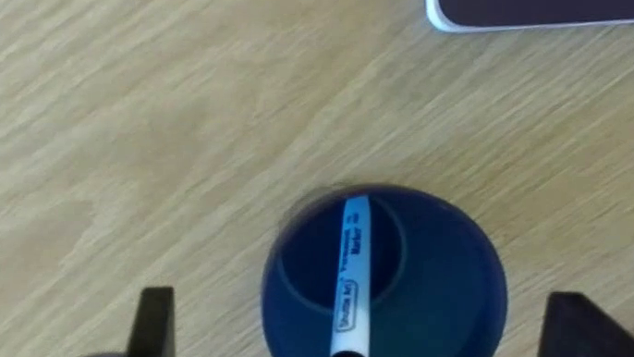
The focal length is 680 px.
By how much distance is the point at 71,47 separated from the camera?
274 millimetres

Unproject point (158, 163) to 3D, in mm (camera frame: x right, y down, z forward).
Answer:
(-68, -7, 284)

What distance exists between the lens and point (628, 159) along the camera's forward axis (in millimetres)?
309

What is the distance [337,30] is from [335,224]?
3.36 inches

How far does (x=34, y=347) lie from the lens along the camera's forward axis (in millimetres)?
287

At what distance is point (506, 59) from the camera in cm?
29.8

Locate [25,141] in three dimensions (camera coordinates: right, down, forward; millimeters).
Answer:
(-123, -16, 276)

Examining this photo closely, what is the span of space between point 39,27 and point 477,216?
0.660 feet

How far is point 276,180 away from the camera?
292 millimetres

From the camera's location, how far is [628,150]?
30.9 centimetres

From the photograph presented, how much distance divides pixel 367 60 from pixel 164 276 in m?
0.126

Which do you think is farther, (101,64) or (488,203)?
(488,203)

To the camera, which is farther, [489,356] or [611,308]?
[611,308]

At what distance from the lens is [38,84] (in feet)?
0.897

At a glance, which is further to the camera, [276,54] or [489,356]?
[276,54]

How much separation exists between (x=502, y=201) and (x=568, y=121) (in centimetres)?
4.3

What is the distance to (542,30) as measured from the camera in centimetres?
29.8
